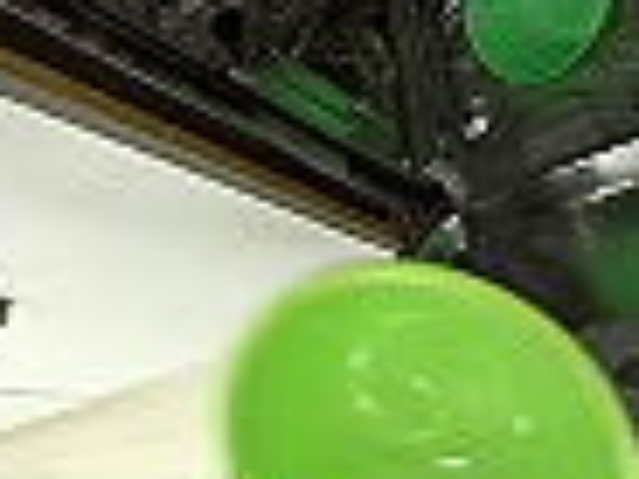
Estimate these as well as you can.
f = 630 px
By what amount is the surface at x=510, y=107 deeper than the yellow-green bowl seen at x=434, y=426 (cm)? Approx. 48.8 centimeters
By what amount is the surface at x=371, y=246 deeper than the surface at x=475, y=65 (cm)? Approx. 11.3 centimeters
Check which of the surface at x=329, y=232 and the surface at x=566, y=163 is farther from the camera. The surface at x=329, y=232
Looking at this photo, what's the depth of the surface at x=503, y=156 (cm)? Approx. 69.3 centimeters
